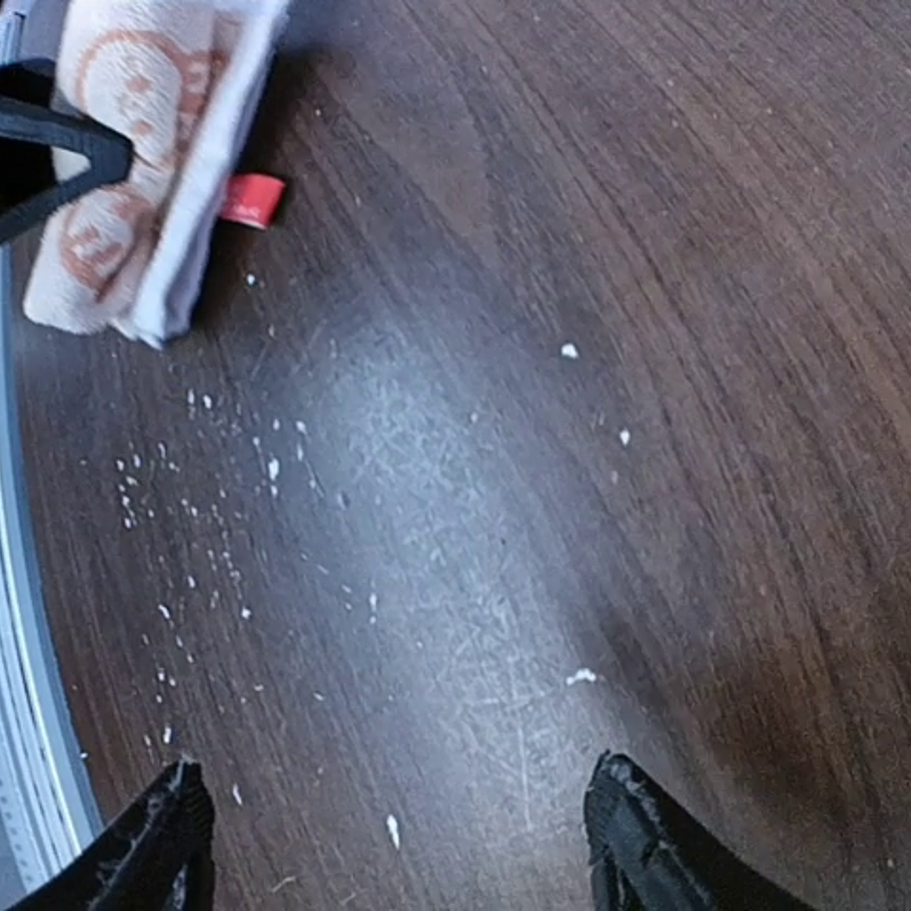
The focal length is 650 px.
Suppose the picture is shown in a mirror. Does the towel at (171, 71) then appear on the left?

No.

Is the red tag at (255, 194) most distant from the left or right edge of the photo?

Right.

